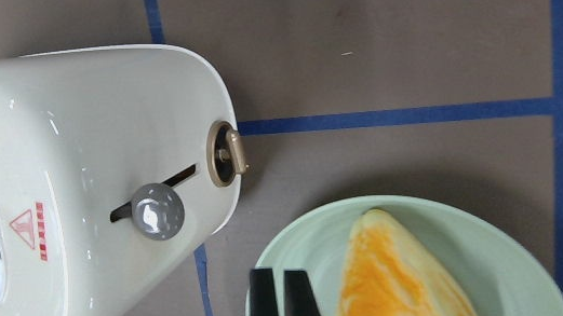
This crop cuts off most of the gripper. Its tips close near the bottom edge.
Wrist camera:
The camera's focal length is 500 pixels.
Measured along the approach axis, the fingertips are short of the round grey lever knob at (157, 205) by 4.9 cm.
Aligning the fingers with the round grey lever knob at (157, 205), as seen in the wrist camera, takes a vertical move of 1.9 cm up.
